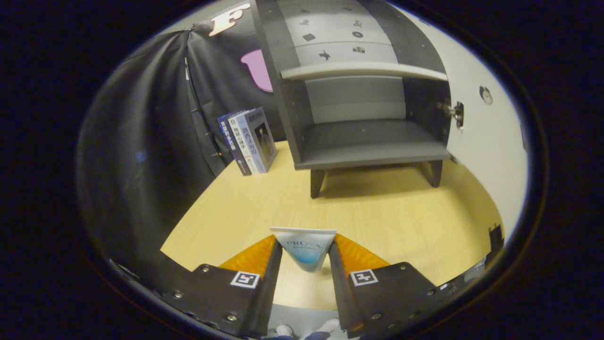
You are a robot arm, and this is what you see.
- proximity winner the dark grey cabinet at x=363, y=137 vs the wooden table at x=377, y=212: the wooden table
